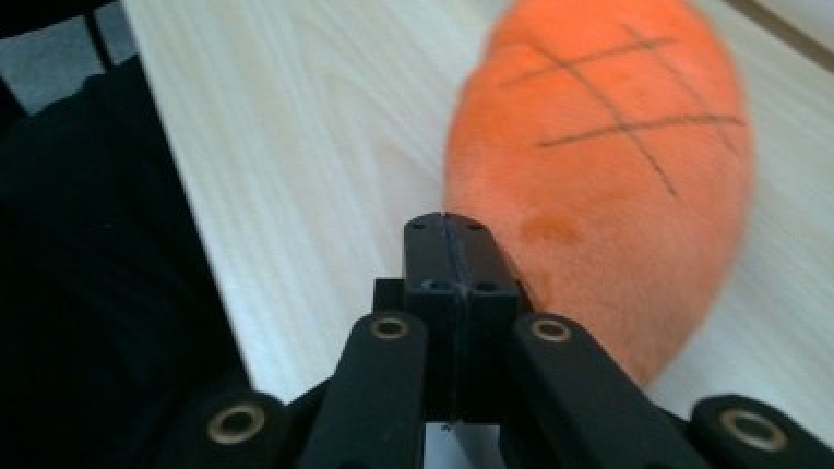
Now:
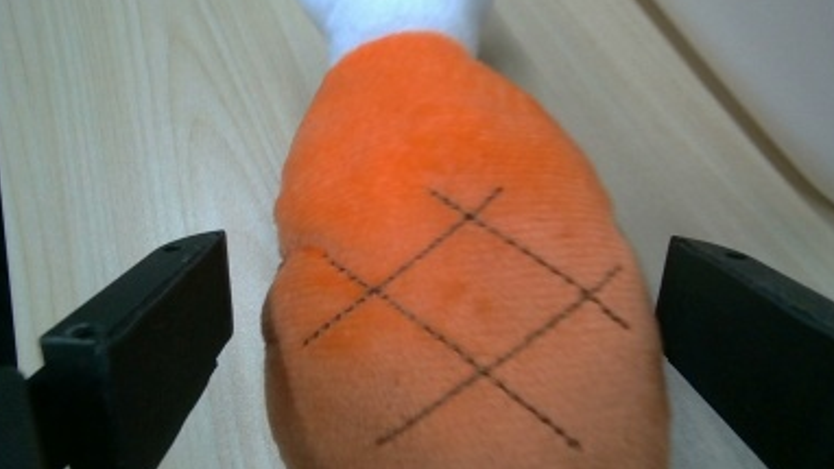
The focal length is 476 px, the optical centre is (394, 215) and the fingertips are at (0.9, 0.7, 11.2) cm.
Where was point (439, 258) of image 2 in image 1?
[616, 58]
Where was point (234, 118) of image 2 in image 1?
[364, 71]
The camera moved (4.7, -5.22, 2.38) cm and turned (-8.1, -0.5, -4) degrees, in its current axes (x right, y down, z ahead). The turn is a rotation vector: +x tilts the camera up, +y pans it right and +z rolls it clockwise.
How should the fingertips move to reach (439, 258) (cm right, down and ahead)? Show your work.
Match in image 1: (616, 58)
Lens distortion: small
Without the rotation = (616, 58) rotated by (8.1, 0.5, 4) degrees = (648, -4)
Shift in y = -4 - 258 = -262 px
Pixels from centre = -4 - 215 = -219 px
Depth = (focal length * move down - pixels from centre * move ahead) / shift = (476 * (-5.22) - (-219) * 2.38) / (-262) = (-2484.72 - (-521.22)) / (-262) = -1963.5 / (-262) = 7.5 cm
Right of the camera = (x - centre x) * depth / focal length = (439 - 394) * 7.5 / 476 = 0.7 cm
Down from the camera = (y - centre y) * depth / focal length = (258 - 215) * 7.5 / 476 = 0.7 cm
From the fingertips = (right, down, depth) - fingertips = (0.7, 0.7, 7.5) - (0.9, 0.7, 11.2) = (-0.2, 0.0, -3.7) cm
Would the fingertips close on that exact spot? maybe
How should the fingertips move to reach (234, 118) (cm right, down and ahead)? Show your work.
Match in image 1: (364, 71)
Lens distortion: small
Without the rotation = (364, 71) rotated by (8.1, 0.5, 4) degrees = (380, -8)
Shift in x = 380 - 234 = 146 px
Pixels from centre = 380 - 394 = -14 px
Depth = (focal length * move right - pixels from centre * move ahead) / shift = (476 * 4.7 - (-14) * 2.38) / 146 = (2237.2 - (-33.32)) / 146 = 2270.52 / 146 = 15.6 cm
Right of the camera = (x - centre x) * depth / focal length = (234 - 394) * 15.6 / 476 = -5.2 cm
Down from the camera = (y - centre y) * depth / focal length = (118 - 215) * 15.6 / 476 = -3.2 cm
From the fingertips = (right, down, depth) - fingertips = (-5.2, -3.2, 15.6) - (0.9, 0.7, 11.2) = (-6.1, -3.9, 4.4) cm
Would the fingertips close on that exact spot? no
